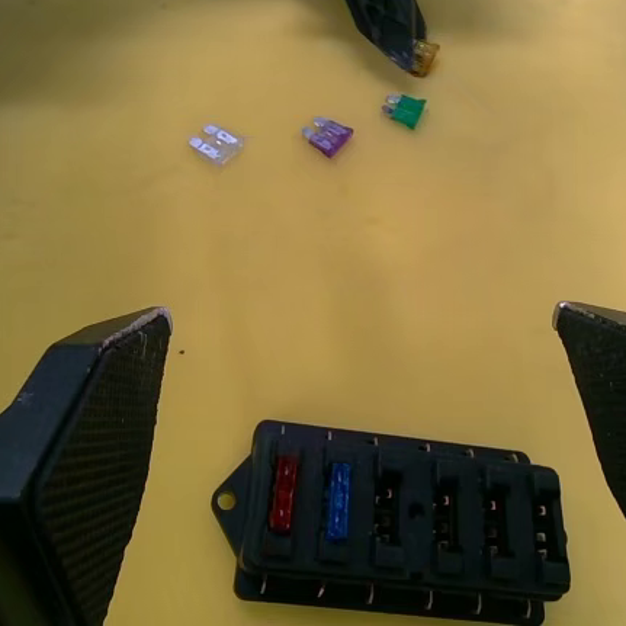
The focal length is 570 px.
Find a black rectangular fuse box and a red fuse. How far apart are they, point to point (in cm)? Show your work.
Black rectangular fuse box: at (337, 517), depth ~ 15.3 cm
Red fuse: at (286, 469), depth ~ 15.8 cm
Difference across the image ~ 1.8 cm
Depth difference = 15.8 - 15.3 = 0.5 cm
Distance = sqrt(difference across the image**2 + depth difference**2) = sqrt(1.8**2 + 0.5**2) = 1.9 cm
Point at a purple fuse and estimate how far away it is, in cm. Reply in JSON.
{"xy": [328, 135], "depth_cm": 24.5}
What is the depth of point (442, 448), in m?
0.18
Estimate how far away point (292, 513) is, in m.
0.15
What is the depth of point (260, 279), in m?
0.21
